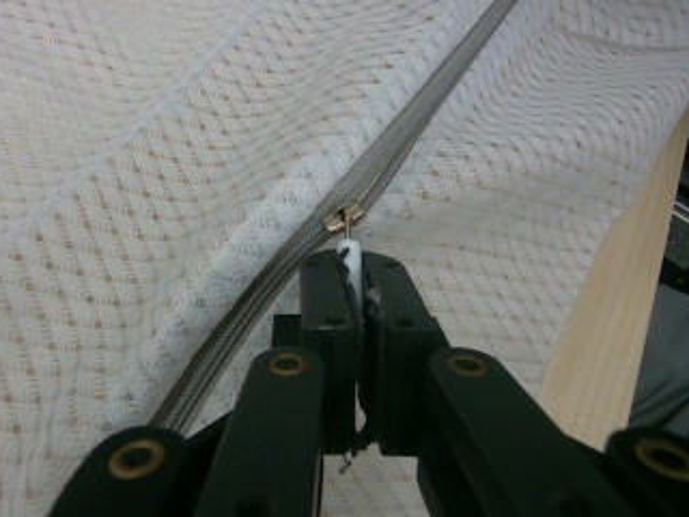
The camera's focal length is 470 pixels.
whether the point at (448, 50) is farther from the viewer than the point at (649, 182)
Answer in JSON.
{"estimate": false}
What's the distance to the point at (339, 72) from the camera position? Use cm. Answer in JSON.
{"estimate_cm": 16.8}
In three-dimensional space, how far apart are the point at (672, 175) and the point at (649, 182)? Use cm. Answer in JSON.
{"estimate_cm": 1.6}
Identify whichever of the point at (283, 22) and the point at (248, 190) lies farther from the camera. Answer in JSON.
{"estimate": "point at (283, 22)"}
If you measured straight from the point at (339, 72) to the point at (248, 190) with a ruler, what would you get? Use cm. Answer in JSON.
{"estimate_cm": 6.1}
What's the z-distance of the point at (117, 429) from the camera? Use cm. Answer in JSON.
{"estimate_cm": 10.3}
